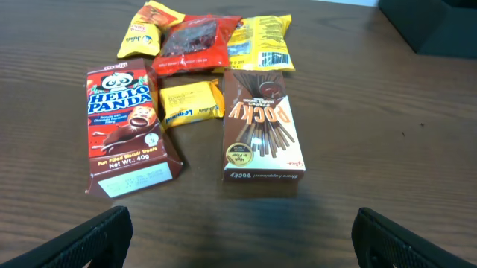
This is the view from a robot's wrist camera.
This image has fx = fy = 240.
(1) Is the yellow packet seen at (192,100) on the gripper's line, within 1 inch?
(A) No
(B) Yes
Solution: A
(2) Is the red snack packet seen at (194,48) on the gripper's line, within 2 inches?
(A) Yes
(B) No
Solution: B
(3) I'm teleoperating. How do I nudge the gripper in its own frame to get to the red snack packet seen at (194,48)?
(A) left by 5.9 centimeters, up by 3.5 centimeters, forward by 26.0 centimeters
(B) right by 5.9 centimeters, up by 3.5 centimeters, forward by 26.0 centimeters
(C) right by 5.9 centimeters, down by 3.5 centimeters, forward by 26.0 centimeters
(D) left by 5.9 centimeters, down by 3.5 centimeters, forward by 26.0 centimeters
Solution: A
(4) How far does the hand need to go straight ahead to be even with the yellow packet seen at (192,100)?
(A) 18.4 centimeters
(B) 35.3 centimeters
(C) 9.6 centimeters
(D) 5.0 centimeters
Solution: A
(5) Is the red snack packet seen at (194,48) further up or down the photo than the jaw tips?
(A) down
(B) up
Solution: B
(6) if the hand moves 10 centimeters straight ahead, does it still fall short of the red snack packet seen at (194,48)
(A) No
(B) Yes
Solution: B
